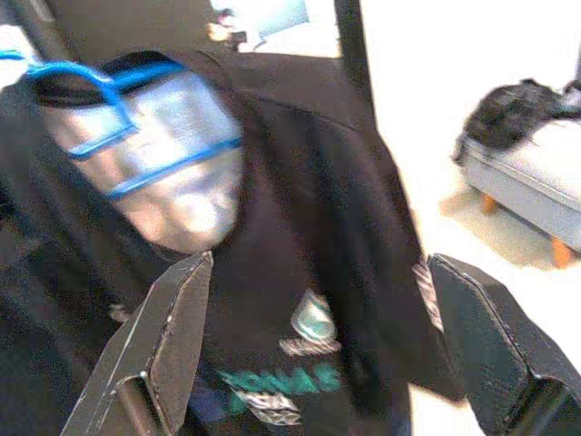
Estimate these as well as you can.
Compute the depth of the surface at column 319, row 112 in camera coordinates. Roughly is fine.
23 centimeters
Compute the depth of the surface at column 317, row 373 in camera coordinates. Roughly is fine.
34 centimeters
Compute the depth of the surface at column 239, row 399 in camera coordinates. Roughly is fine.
35 centimeters
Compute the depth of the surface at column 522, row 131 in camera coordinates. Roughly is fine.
95 centimeters
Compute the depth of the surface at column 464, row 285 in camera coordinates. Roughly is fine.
9 centimeters
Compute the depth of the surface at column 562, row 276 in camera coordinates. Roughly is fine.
99 centimeters
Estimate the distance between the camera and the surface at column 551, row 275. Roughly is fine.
100 centimeters
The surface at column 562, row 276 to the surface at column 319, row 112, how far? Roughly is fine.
108 centimeters
